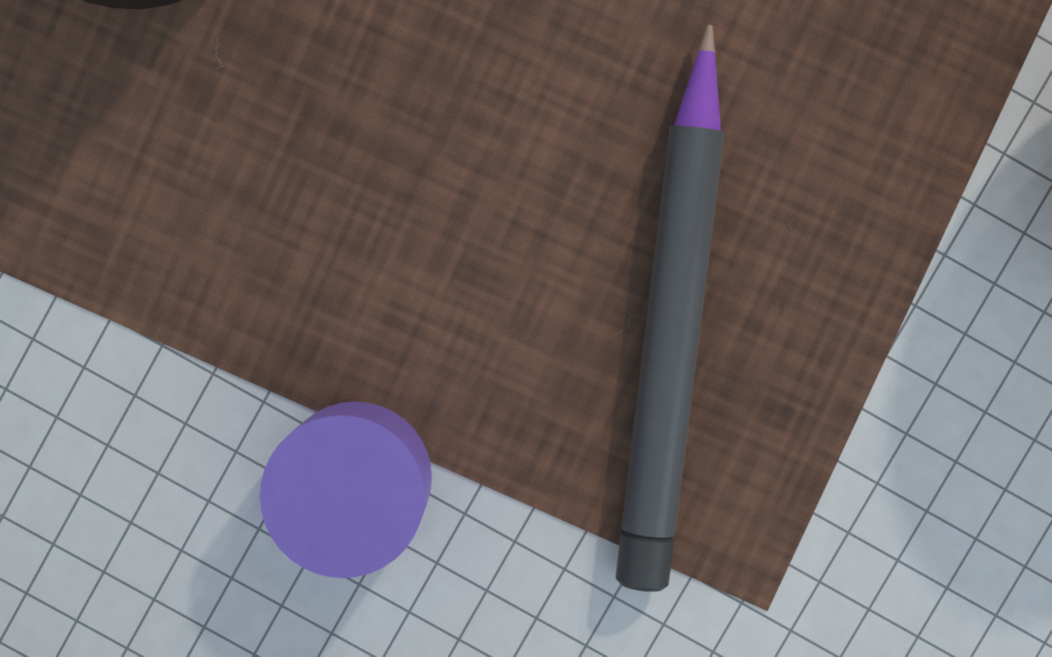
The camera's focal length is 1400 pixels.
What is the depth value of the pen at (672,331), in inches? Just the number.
10.7
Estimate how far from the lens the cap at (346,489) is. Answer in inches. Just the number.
10.3
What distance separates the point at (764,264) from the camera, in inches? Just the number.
11.1
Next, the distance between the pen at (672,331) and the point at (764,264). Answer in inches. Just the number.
1.0
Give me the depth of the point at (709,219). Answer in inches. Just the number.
10.7
